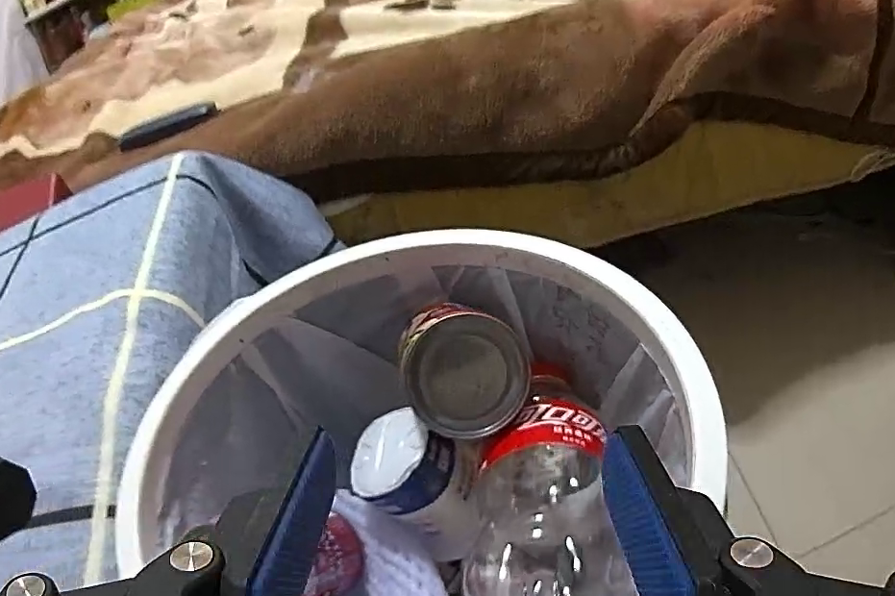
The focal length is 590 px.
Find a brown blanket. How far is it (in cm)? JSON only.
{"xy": [559, 48], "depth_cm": 60.7}
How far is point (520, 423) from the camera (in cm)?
23.5
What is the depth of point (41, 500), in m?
0.212
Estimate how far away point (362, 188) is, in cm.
61.2
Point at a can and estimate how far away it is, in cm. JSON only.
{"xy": [463, 360], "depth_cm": 23.0}
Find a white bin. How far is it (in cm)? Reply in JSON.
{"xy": [249, 378], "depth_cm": 28.0}
